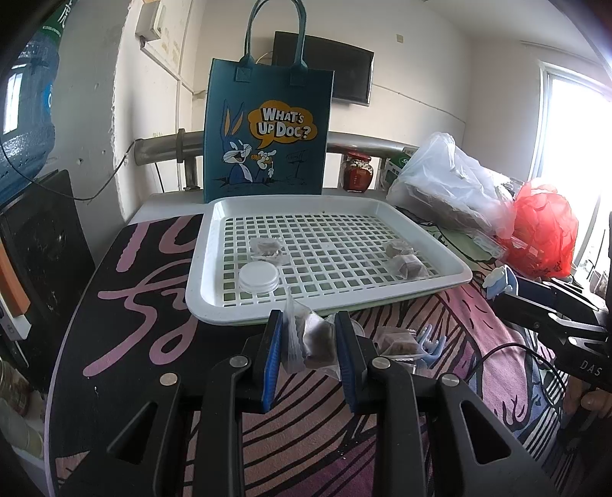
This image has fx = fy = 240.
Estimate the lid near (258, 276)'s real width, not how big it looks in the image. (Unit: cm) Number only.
3.8
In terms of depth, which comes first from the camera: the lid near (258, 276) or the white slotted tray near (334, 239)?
lid
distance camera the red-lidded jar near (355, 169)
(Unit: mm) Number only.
556
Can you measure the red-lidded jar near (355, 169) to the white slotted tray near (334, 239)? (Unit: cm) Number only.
31.4
